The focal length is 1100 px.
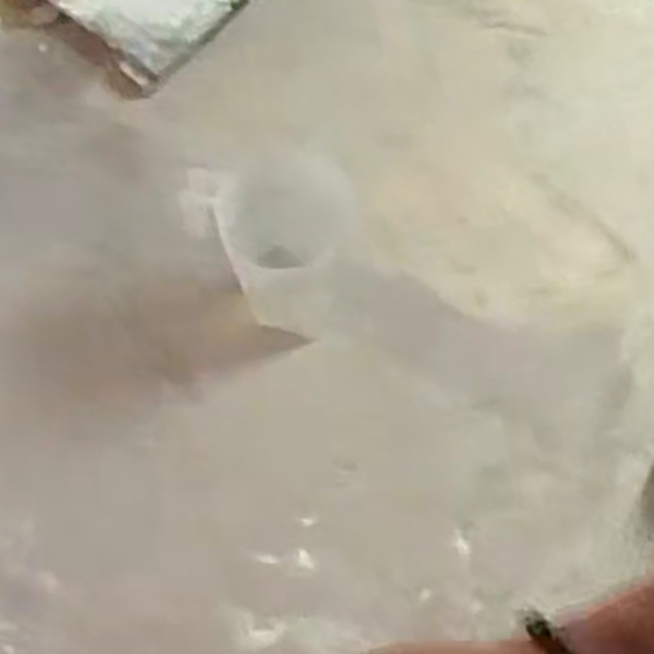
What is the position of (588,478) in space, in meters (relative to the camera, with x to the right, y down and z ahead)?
(0.274, 0.159, 1.172)

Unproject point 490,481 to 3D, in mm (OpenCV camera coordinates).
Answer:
(171, 162, 1171)

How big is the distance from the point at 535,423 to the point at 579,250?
8.33 inches

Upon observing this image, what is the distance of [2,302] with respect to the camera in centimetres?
123.1

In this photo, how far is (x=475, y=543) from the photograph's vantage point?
113.4 centimetres

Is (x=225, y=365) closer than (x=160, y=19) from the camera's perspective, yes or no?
Yes

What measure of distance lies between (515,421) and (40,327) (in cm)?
53.4

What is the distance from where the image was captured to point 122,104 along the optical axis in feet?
4.342

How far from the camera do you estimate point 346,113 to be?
1306 mm

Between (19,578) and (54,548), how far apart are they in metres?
0.046

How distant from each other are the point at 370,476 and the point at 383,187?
1.096 feet

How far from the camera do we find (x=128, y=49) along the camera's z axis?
132.8cm

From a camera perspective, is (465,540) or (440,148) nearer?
(465,540)

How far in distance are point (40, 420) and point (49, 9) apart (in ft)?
1.757

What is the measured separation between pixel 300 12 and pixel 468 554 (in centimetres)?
68.9

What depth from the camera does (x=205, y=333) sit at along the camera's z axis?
1.211 meters

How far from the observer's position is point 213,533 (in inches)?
45.33

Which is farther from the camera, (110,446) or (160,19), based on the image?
(160,19)

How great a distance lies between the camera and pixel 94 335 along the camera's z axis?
1.222 m

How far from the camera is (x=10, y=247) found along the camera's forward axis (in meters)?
1.241

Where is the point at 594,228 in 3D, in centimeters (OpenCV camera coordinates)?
(30.8, -11.3, 126.9)
